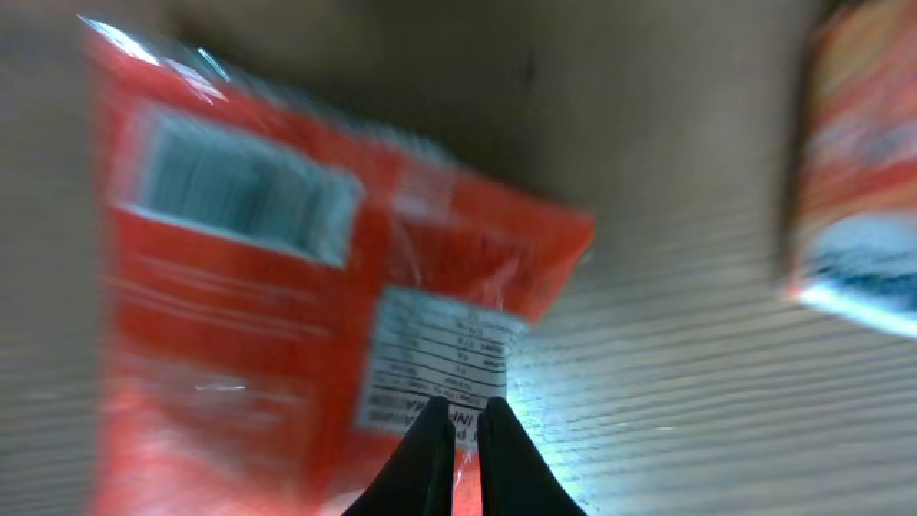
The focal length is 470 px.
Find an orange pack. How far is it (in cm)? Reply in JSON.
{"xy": [335, 274], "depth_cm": 12.5}
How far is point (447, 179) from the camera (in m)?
0.122
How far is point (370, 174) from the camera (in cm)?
12.1
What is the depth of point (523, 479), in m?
0.062
